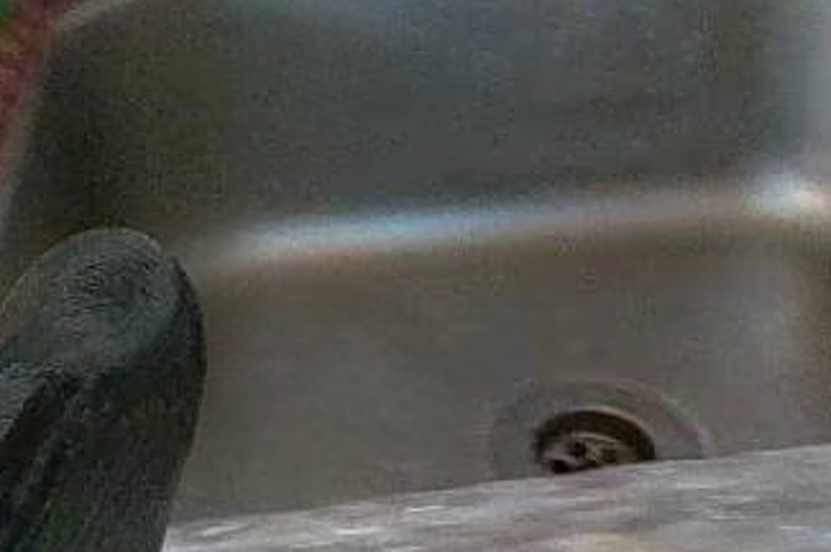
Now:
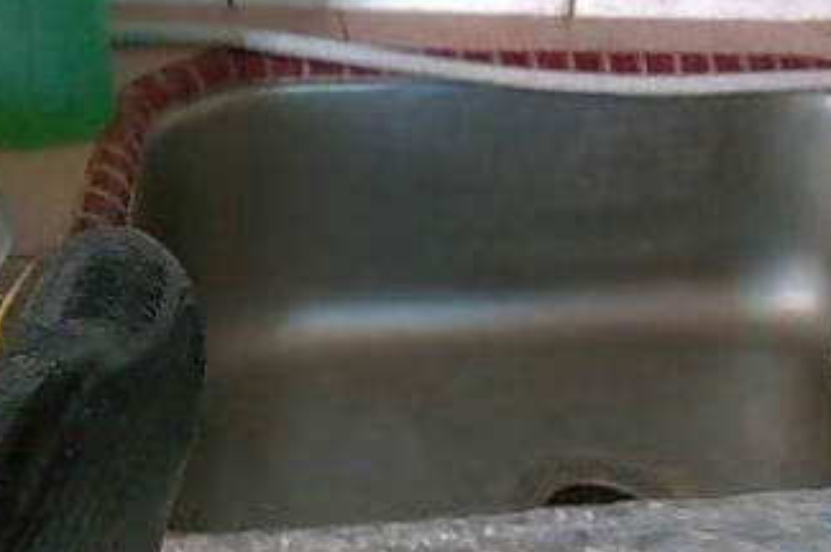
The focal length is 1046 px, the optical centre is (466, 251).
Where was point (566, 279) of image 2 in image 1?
[552, 183]
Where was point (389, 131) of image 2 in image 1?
[342, 20]
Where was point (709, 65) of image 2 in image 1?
out of view
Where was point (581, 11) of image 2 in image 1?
out of view
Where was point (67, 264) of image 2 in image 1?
on the gripper
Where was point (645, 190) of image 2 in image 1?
[638, 78]
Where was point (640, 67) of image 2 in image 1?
out of view
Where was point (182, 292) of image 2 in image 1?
on the gripper
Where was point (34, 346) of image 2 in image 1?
on the gripper
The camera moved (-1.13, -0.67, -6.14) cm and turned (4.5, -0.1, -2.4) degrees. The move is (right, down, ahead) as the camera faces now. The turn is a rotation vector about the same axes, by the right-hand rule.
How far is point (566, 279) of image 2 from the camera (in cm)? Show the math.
Same point in image 1: (552, 183)
Lens distortion: small
Corrected for the turn = (552, 183) rotated by (-4.5, 0.1, 2.4) degrees = (555, 269)
Disparity in x = 555 - 566 = -11 px
Pixels from centre = 555 - 466 = 89 px
Depth = (focal length * move right - pixels from centre * move ahead) / disparity = (1046 * (-1.13) - 89 * (-6.14)) / (-11) = (-1181.98 - (-546.46)) / (-11) = -635.52 / (-11) = 57.8 cm
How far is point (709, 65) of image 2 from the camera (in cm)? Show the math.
Same point in image 1: out of view, so can't triangulate
Depth: about 54.0 cm
